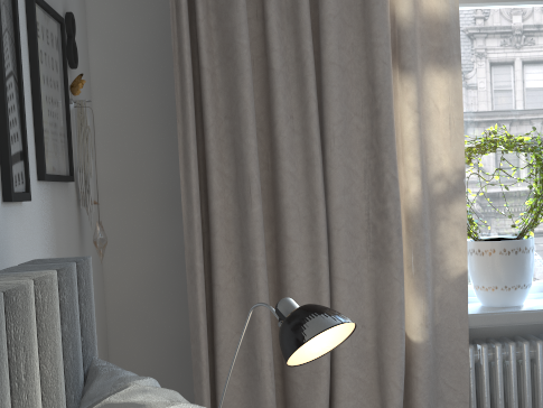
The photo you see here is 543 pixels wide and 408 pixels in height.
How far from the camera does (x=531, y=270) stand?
3.03 meters

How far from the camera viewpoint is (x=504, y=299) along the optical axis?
119 inches

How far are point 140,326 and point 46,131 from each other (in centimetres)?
94

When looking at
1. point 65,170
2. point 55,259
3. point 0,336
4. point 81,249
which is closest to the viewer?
point 0,336

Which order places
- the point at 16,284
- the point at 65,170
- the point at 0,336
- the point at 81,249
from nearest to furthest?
1. the point at 0,336
2. the point at 16,284
3. the point at 65,170
4. the point at 81,249

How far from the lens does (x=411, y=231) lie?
2833 mm

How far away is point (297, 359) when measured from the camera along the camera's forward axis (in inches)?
78.4

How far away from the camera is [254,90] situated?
2.90m

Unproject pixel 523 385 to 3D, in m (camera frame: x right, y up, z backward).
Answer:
(0.77, -0.55, -2.98)

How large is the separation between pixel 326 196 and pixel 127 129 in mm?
673

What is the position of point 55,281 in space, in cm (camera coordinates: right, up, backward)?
(-33, -12, -153)

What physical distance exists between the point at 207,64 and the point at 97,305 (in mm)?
774

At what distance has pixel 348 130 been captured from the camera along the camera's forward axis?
2851mm

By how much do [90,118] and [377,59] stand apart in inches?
32.9

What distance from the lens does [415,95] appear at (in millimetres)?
2834

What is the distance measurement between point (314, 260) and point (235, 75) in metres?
0.56

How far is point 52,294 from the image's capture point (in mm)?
1497

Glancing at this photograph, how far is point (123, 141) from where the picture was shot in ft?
10.1

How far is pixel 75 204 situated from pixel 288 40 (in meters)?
0.76

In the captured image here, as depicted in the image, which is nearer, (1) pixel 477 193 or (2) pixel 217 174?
(2) pixel 217 174

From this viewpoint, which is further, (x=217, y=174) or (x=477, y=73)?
(x=477, y=73)

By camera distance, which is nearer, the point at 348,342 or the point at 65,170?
the point at 65,170

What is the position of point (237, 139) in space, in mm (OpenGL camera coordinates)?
(-93, 180, -2815)
